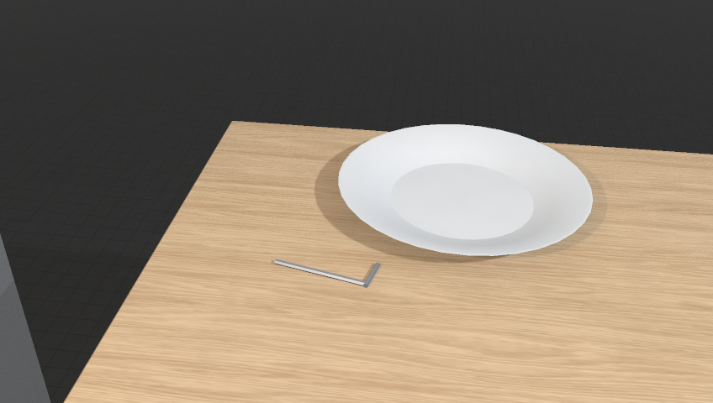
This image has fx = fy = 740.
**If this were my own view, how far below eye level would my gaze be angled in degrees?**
33

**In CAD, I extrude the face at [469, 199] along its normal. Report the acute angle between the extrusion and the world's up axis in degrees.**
0

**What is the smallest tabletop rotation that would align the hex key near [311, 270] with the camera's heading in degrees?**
70

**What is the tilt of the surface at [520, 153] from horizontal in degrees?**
25

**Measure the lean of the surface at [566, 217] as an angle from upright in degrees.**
65

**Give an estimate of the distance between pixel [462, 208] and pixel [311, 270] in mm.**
172

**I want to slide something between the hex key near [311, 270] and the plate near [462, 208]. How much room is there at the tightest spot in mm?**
25

